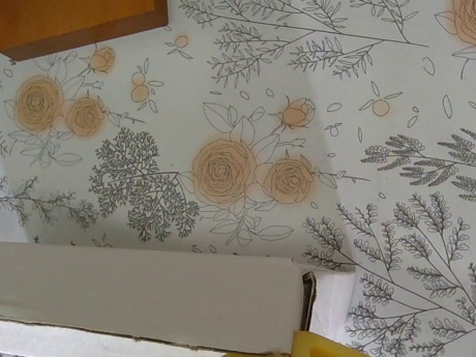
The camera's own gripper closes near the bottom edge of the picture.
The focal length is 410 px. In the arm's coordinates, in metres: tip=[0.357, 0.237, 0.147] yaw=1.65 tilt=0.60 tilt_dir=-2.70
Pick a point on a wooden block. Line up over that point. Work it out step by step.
Wooden block: pixel (60, 2)
Where the gripper would land: (341, 297)
Gap right in the image ~ -0.173 m
Gap up in the image ~ 0.184 m
Image right, in the arm's axes = (cos(yaw), sin(yaw)) = (cos(1.65), sin(1.65)) = (-0.079, 0.997)
Image up, in the arm's axes = (-sin(yaw), cos(yaw)) = (-0.997, -0.079)
Move = gap right * image right + gap up * image up = -0.173 * (-0.079, 0.997) + 0.184 * (-0.997, -0.079) = (-0.170, -0.187) m
Target = tip + move = (0.357, 0.237) + (-0.170, -0.187) = (0.187, 0.050) m
Length of the move = sqrt((-0.170)**2 + (-0.187)**2) = 0.253 m
Lined up to begin with (within 0.02 m)? 0.253 >= 0.02, so no
